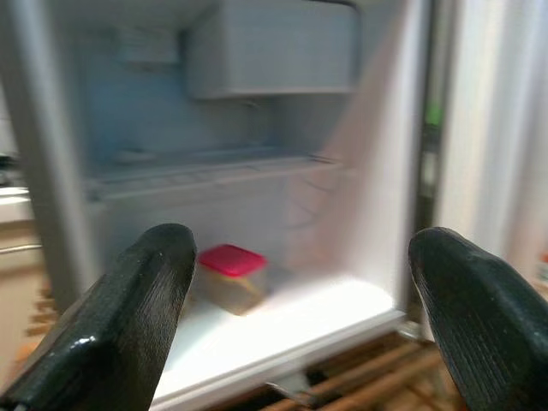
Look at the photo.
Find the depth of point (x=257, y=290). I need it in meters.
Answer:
0.473 meters
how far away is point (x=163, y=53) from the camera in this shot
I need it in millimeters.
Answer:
542 millimeters
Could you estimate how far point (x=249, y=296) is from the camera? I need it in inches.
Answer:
18.4 inches
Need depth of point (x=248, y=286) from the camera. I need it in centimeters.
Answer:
45.8 centimeters
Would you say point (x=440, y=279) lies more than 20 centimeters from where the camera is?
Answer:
Nope
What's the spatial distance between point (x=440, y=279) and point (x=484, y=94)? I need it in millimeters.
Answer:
334 millimeters
